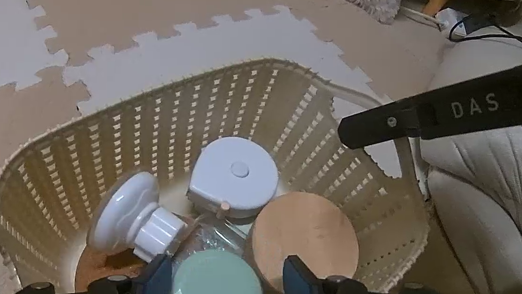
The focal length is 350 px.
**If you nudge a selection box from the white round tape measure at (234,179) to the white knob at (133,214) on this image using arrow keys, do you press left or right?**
Left.

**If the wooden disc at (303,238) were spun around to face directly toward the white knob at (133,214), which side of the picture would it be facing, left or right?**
Left.

